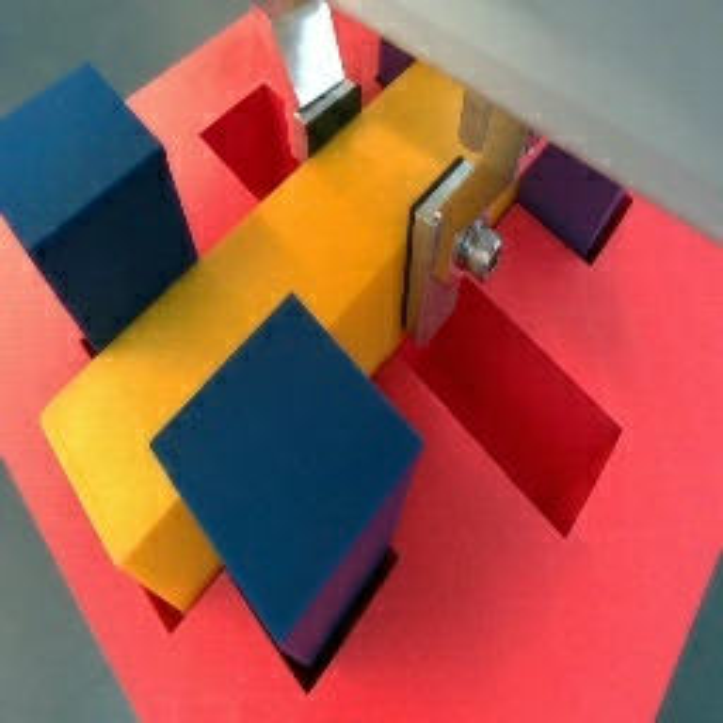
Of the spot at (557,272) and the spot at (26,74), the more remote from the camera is the spot at (26,74).
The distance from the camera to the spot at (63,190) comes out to 83 mm.
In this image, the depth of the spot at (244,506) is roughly 62 mm.
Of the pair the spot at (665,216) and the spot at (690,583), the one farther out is the spot at (665,216).
